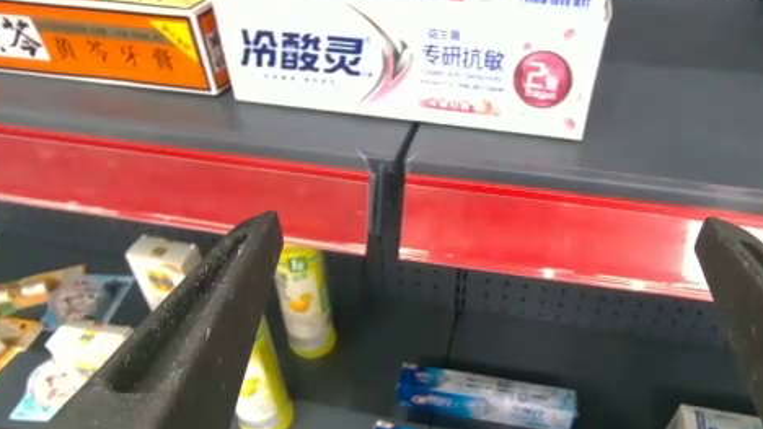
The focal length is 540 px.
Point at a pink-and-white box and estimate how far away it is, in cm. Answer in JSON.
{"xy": [413, 53], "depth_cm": 27.0}
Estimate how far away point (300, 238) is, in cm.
27.9
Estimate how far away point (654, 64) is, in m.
0.353
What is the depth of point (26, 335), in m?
0.720
